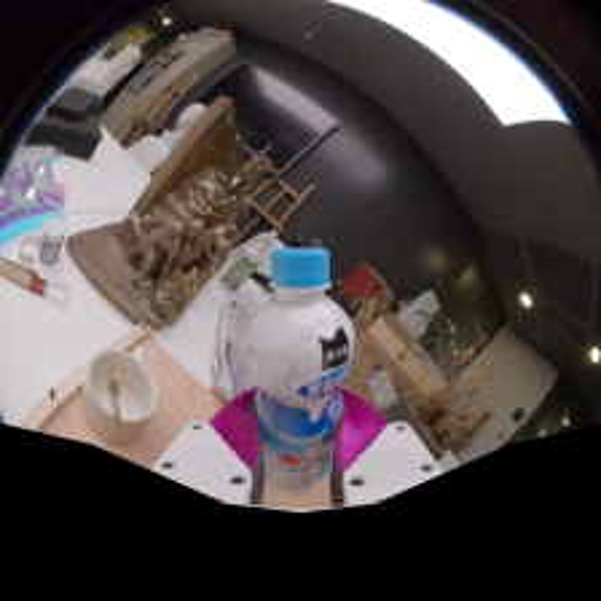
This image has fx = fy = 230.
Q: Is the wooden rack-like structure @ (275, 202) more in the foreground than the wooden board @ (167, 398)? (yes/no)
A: no
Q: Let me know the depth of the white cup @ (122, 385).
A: roughly 0.7 ft
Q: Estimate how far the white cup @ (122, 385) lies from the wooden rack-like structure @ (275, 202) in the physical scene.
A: roughly 7.4 ft
